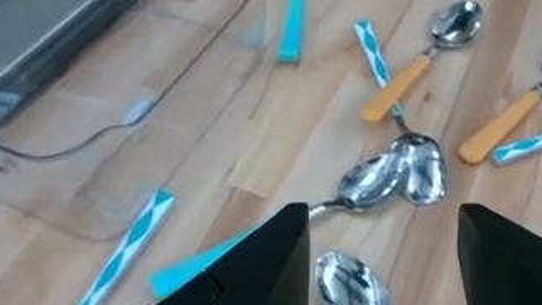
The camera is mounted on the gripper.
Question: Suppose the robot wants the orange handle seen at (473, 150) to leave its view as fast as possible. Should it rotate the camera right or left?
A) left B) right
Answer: A) left

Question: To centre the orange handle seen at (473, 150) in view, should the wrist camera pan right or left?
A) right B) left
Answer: A) right

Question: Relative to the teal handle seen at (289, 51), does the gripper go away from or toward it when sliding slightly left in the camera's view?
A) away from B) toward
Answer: B) toward

